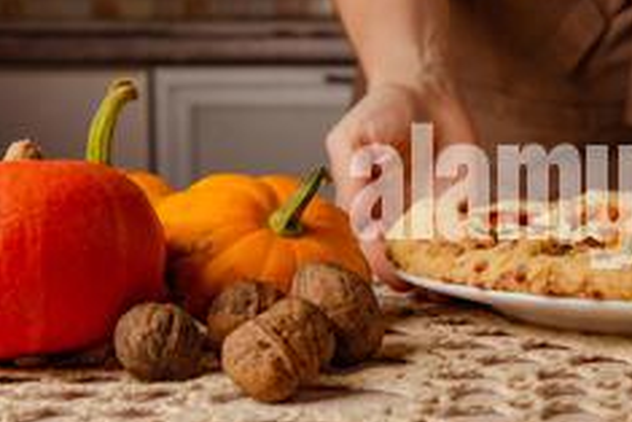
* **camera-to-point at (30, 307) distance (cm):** 80.2
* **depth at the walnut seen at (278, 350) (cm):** 76.4
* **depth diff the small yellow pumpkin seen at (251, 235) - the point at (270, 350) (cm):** 13.5
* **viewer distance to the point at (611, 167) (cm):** 134.8
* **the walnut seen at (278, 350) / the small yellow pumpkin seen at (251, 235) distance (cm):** 14.5
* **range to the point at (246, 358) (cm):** 76.4
